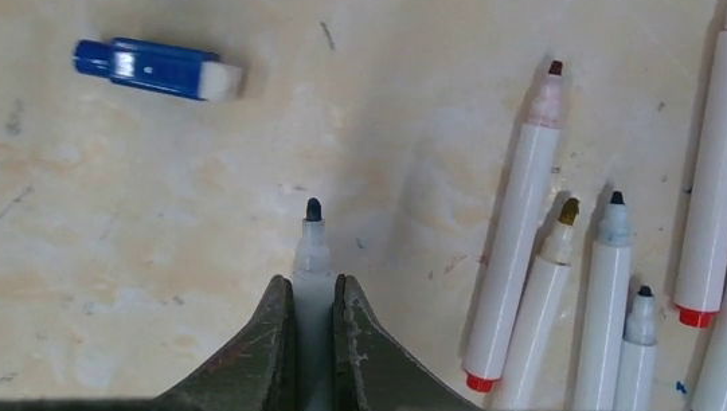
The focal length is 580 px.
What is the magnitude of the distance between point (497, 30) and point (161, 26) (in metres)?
0.086

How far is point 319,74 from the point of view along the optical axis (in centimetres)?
14.9

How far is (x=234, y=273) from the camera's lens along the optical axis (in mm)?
162

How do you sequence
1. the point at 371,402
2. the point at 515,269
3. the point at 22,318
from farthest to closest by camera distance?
the point at 22,318 > the point at 515,269 > the point at 371,402

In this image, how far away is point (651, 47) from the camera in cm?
14.2

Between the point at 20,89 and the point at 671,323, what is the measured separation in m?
0.187

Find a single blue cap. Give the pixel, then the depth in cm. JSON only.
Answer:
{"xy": [156, 69], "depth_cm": 13.9}

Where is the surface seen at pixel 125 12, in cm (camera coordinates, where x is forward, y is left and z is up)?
(14.9, 6.2, 5.1)

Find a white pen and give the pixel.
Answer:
[312, 253]

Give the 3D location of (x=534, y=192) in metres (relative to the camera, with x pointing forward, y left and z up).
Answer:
(0.143, -0.041, 0.003)

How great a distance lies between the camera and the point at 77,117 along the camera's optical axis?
0.512 ft

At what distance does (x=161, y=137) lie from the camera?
0.510 feet

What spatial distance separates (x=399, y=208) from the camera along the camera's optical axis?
0.155m

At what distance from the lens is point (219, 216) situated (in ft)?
0.521

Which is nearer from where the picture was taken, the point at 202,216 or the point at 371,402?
the point at 371,402

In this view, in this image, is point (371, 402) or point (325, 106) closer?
point (371, 402)

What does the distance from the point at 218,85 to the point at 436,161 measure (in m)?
0.058

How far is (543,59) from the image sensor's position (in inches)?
5.69

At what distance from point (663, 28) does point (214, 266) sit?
0.130 metres
